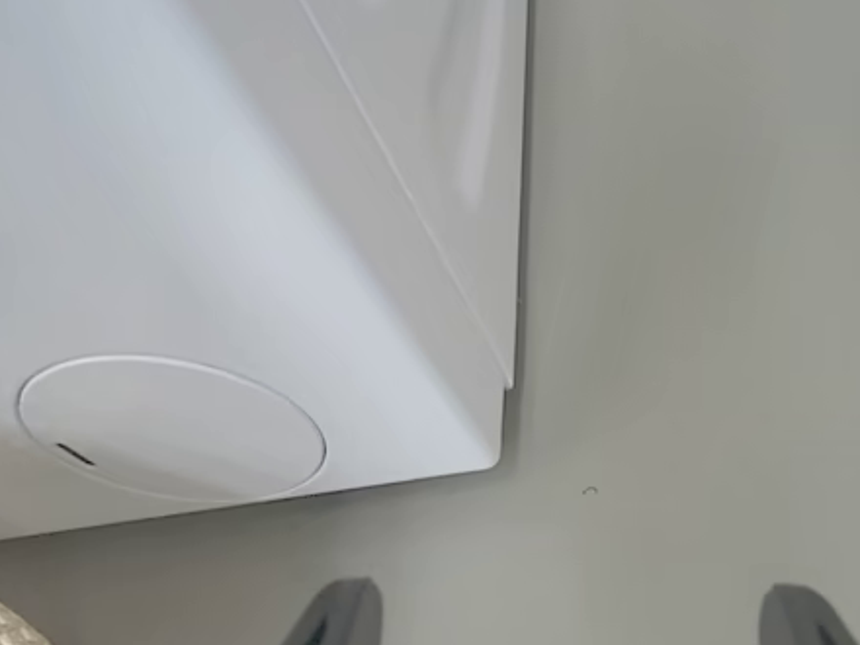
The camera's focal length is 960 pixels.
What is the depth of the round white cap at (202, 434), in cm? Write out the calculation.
Real size ≈ 10.4 cm
Edges: (17, 405), (326, 454)
Size in pixels = sqrt((326 - 17)^2 + (454 - 405)^2) = 313 px
Depth = focal length * real size / size in pixels = 960 * 10.4 / 313 = 31.9 cm
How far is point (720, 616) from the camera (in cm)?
32.8
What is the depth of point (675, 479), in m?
0.36
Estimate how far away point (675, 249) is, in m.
0.41
